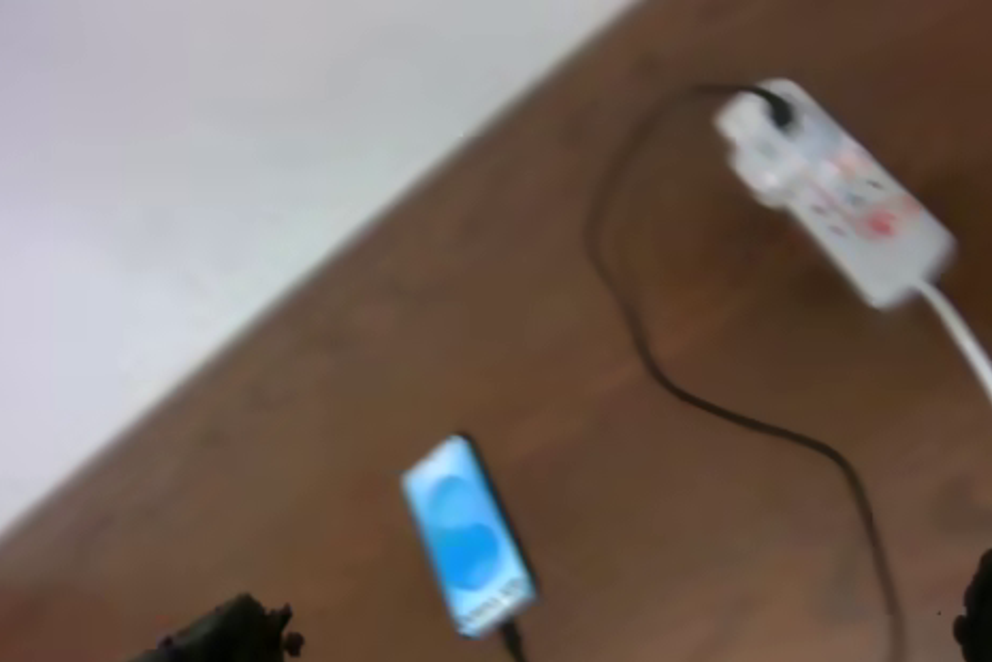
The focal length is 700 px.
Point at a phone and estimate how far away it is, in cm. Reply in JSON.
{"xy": [483, 575], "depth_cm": 54.5}
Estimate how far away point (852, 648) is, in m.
0.420
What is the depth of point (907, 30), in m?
0.526
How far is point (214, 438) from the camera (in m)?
0.754
